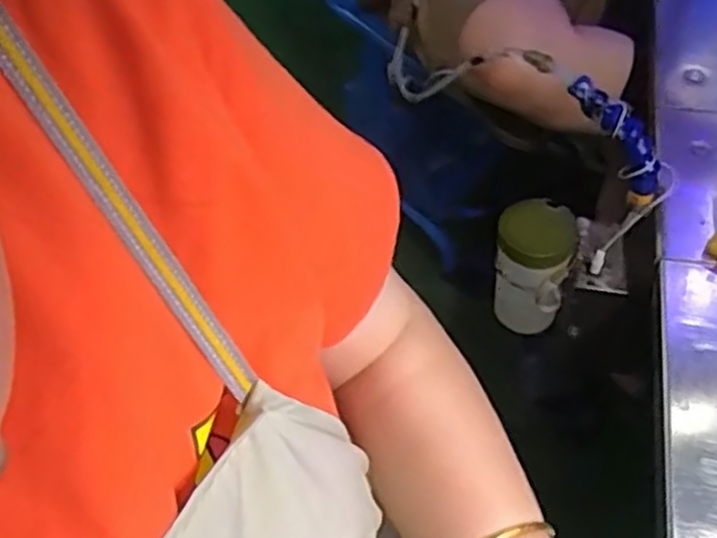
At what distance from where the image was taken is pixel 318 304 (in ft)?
0.92

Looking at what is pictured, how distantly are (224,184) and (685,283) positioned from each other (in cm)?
53.6

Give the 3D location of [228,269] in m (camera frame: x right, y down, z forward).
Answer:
(-0.041, 0.000, 0.241)

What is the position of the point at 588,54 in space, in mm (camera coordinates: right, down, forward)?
(251, -234, 825)

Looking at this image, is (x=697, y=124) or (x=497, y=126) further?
(x=497, y=126)

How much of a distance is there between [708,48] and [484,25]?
0.809 feet

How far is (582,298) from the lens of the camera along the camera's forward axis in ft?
2.42

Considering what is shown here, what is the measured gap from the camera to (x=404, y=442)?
0.36 metres

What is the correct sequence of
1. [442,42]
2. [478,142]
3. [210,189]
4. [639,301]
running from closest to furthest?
[210,189] → [639,301] → [442,42] → [478,142]

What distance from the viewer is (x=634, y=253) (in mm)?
732

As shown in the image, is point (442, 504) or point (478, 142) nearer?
point (442, 504)

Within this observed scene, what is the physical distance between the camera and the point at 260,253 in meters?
0.25

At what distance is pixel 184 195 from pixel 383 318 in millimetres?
174

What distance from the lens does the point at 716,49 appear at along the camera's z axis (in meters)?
0.83

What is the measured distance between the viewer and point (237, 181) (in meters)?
0.23

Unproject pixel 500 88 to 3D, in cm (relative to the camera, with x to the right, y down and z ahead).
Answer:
(15.6, -19.8, 83.4)

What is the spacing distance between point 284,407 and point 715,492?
41.7cm

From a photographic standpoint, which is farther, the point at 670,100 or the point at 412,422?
the point at 670,100

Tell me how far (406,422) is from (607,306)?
0.43 m

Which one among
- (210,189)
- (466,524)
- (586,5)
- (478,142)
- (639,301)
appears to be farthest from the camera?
(478,142)

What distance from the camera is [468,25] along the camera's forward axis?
2.826 ft

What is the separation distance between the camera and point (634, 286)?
0.73 m

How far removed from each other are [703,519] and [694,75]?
1.582ft
